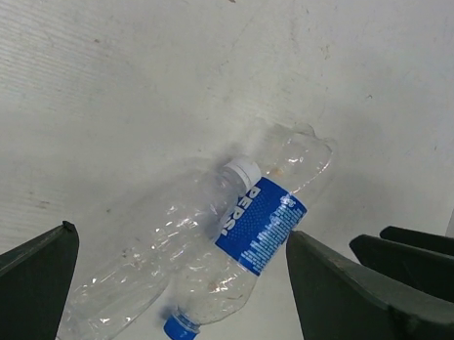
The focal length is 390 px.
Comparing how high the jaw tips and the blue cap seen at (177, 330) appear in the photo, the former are higher.
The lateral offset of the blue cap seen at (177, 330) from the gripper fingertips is 1.0 centimeters left.
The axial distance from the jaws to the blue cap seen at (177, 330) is 4.2 centimeters.
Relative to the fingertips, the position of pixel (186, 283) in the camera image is lower.
